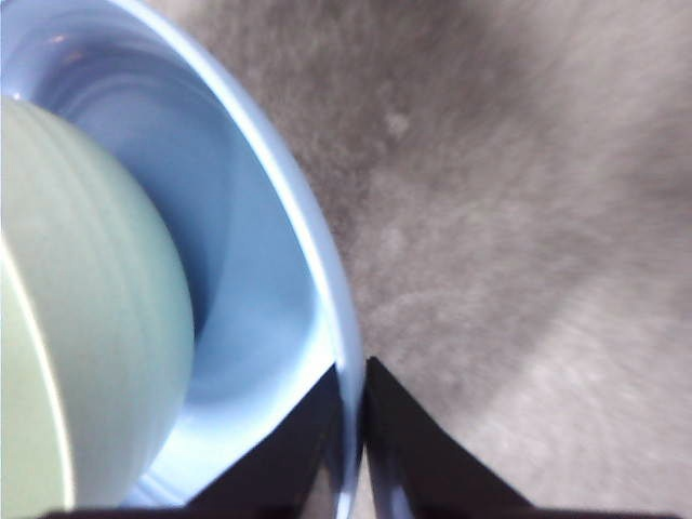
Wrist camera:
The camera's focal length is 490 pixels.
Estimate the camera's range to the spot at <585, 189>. ~15.0 centimeters.
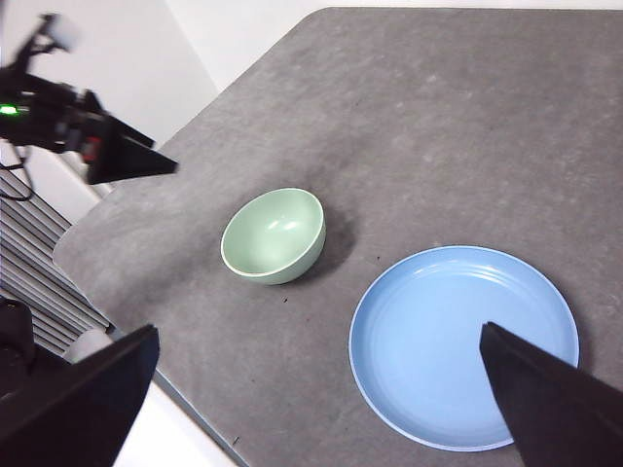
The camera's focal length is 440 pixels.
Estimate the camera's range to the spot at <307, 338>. ~48.0 centimeters.
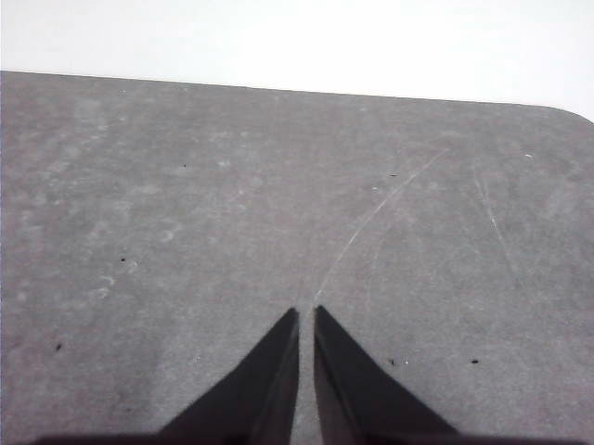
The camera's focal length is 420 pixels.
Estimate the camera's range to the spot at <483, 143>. ~57.1 centimeters.
